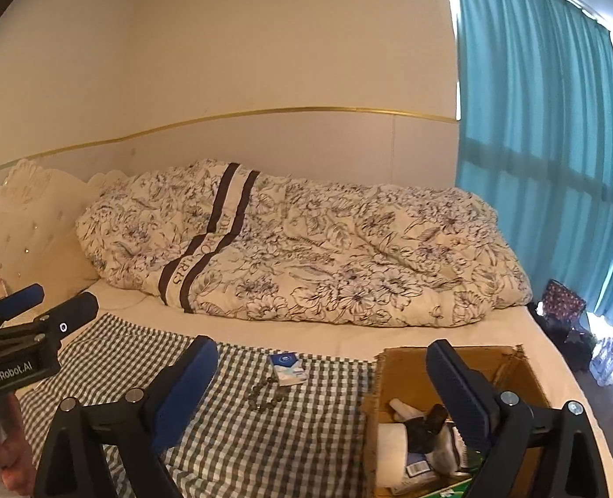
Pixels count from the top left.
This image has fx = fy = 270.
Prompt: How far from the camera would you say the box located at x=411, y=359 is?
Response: It's about 33.1 cm away.

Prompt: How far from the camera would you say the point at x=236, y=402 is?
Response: It's about 42.4 cm away.

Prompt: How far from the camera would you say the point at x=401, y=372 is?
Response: It's about 34.1 cm away.

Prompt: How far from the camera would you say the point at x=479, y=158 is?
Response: It's about 117.1 cm away.

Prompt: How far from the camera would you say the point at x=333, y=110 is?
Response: It's about 119.2 cm away.

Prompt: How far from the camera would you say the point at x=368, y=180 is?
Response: It's about 127.8 cm away.

